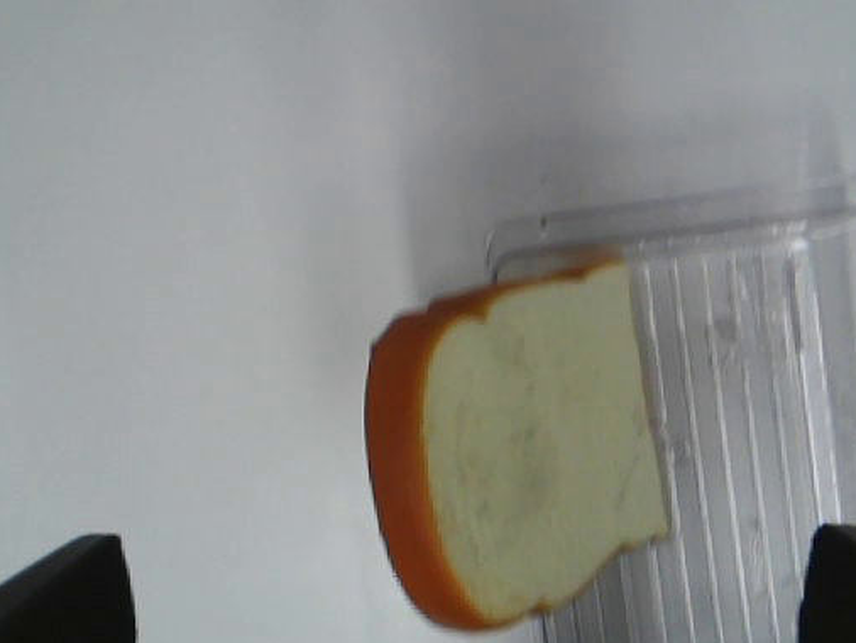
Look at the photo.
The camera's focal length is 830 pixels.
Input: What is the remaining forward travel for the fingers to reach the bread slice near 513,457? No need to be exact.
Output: About 0.11 meters.
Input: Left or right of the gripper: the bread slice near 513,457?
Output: Right.
